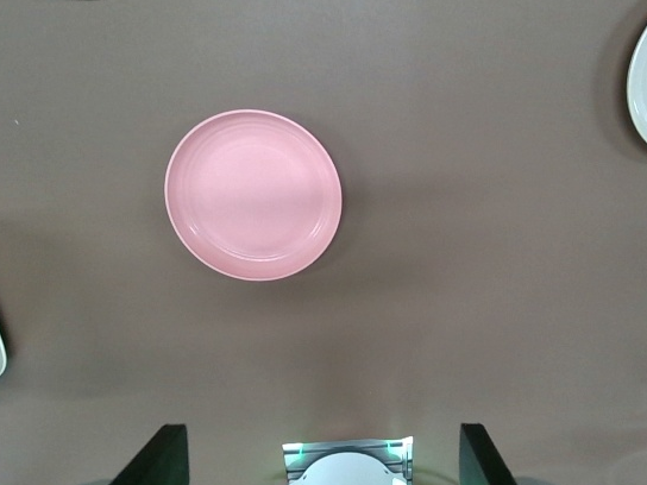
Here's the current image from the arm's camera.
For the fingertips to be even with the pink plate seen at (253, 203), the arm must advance 39 centimetres.
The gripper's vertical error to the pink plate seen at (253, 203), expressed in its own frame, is 9 centimetres up.
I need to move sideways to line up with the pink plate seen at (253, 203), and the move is 11 centimetres left.
